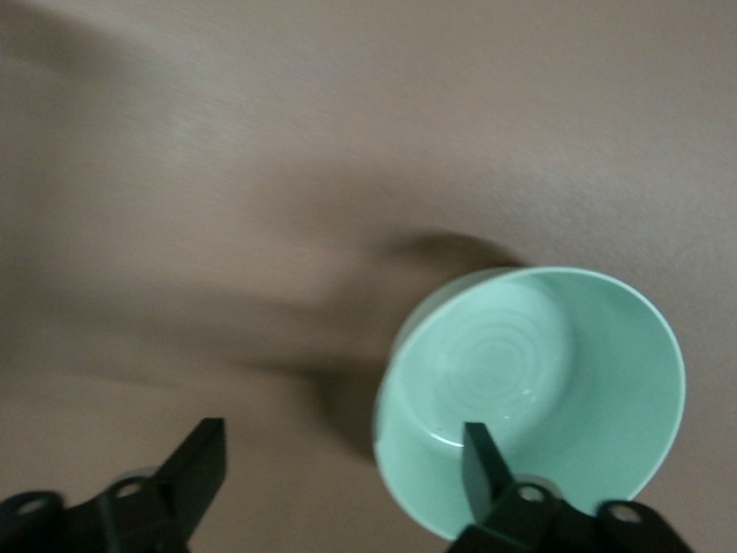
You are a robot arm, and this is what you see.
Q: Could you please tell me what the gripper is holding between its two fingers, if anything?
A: Nothing, its fingers are apart
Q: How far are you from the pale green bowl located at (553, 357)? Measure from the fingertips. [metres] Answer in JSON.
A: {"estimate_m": 0.110}
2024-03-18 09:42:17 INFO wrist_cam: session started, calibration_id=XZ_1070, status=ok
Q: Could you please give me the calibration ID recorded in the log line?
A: XZ_1070
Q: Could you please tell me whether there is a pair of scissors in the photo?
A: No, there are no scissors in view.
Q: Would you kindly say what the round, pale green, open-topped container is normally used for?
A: It is normally used for holding food or drink.
